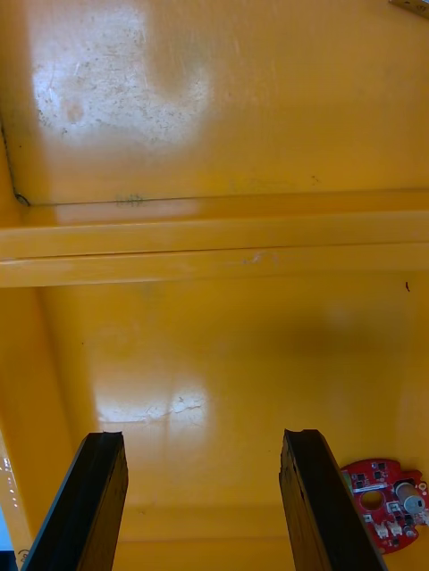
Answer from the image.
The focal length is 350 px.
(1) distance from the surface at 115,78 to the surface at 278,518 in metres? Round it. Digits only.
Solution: 0.38
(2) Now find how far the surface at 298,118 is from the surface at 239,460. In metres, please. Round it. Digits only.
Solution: 0.27
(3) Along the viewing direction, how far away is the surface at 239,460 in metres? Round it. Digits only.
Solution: 0.30
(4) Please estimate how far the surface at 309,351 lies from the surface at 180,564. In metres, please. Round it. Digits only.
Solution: 0.24
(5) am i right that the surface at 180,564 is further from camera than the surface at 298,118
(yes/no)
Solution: Yes
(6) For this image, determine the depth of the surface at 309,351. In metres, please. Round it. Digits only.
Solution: 0.26
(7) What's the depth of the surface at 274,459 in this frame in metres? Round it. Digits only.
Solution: 0.29
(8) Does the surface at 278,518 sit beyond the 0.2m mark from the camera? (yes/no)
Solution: Yes
